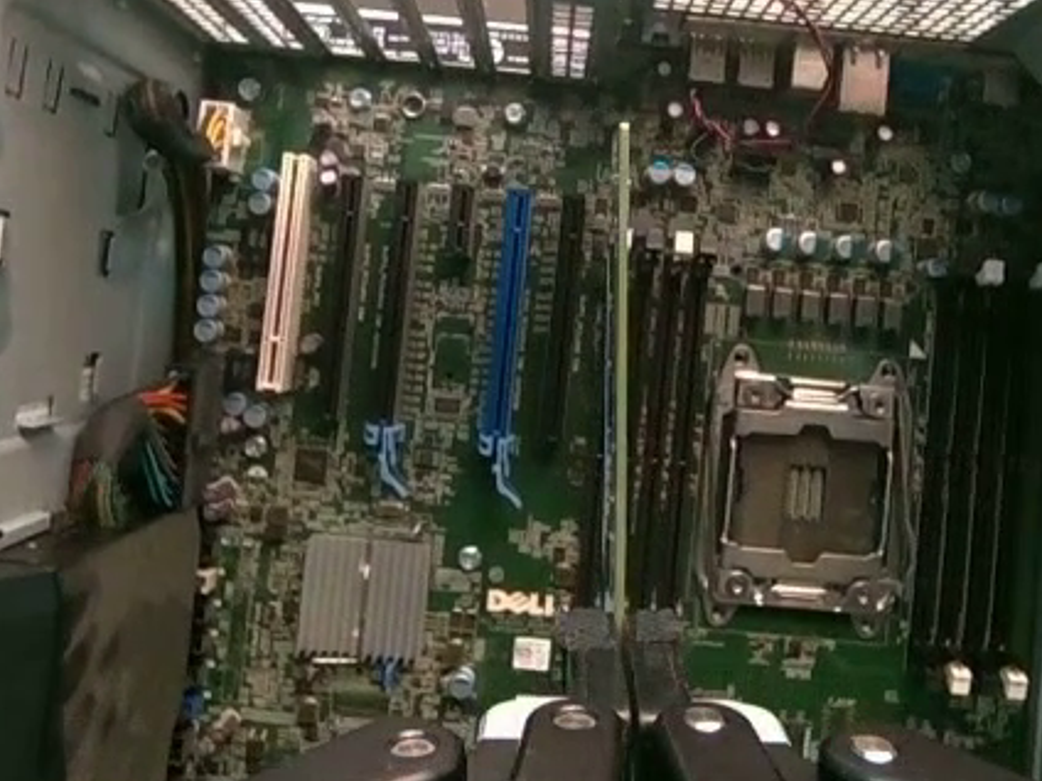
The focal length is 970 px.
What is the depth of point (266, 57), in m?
0.365
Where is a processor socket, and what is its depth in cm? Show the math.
Position in the image: (802, 485)
Edge pixels: (795, 608), (817, 380)
Span in pixels = √((817 - 795)² + (608 - 380)²) = 229 px
Actual span ≈ 8.4 cm
Distance from the camera = focal length × actual span / span in pixels = 970 × 8.4 / 229 = 35.6 cm
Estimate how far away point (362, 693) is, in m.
0.353
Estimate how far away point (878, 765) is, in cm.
8.5
